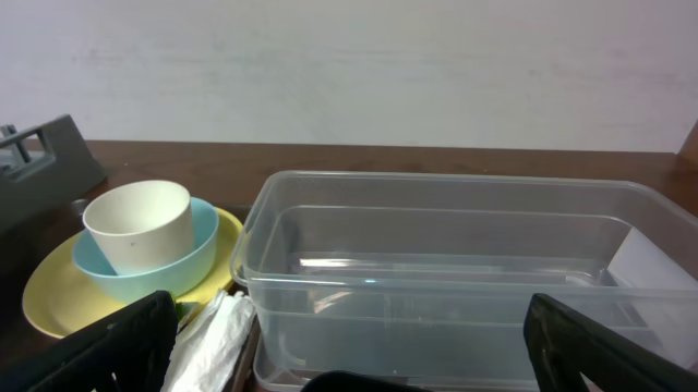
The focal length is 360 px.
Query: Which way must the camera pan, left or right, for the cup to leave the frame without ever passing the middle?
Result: Right
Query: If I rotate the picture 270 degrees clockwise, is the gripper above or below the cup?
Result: Above
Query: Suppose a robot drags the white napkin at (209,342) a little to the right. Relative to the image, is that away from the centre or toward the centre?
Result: Toward the centre
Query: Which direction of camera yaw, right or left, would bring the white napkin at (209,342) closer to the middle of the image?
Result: Left
